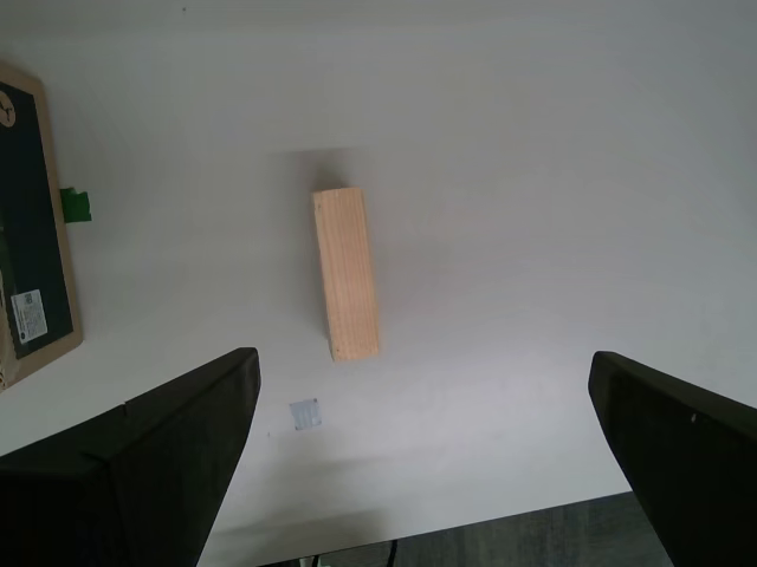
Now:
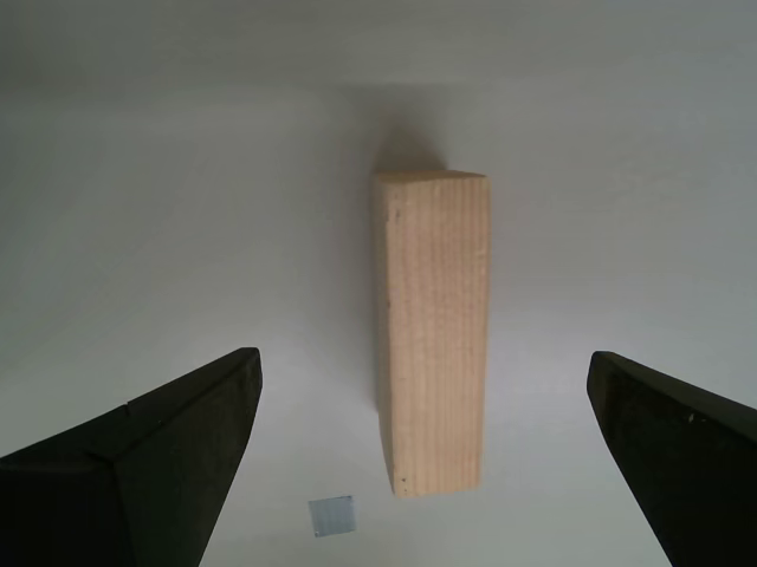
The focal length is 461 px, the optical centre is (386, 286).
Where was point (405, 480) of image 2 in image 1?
[338, 350]
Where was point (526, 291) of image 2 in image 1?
[407, 256]
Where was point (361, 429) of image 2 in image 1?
[319, 351]
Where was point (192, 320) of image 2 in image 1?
[214, 287]
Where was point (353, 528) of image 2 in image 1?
[320, 421]
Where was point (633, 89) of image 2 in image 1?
[447, 141]
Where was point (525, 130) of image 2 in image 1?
[392, 167]
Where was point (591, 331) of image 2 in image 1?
[450, 278]
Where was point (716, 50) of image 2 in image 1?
[486, 119]
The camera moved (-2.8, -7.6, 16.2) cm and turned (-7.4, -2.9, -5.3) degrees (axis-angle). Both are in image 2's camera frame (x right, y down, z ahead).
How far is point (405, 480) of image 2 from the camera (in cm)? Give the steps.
Match in image 1: (338, 350)
Lens distortion: small
Corrected for the turn = (338, 350) rotated by (7.4, 2.9, 5.3) degrees = (359, 286)
Disparity in y = 286 - 480 = -194 px
Pixels from centre = 286 - 286 = 0 px
Depth = (focal length · move down - pixels from centre · move ahead) / disparity = (461 · (-7.6) - 0 · 16.2) / (-194) = (-3503.6 - 0) / (-194) = -3503.6 / (-194) = 18.1 cm
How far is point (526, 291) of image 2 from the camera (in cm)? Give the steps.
Match in image 1: (407, 256)
Lens distortion: small
Corrected for the turn = (407, 256) rotated by (7.4, 2.9, 5.3) degrees = (437, 198)
Disparity in y = 198 - 291 = -93 px
Pixels from centre = 198 - 286 = -88 px
Depth = (focal length · move down - pixels from centre · move ahead) / disparity = (461 · (-7.6) - (-88) · 16.2) / (-93) = (-3503.6 - (-1425.6)) / (-93) = -2078 / (-93) = 22.3 cm
